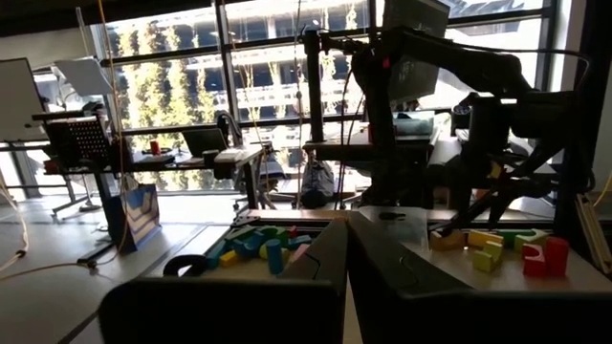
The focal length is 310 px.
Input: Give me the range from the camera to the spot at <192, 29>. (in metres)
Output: 3.241 m
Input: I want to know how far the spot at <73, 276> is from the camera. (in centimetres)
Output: 226.2 cm
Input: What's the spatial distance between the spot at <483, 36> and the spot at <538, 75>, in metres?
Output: 0.638 m
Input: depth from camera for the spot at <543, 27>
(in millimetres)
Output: 2917 mm
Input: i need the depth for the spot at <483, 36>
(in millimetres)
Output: 3035 mm
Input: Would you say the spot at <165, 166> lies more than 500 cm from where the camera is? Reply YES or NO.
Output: NO
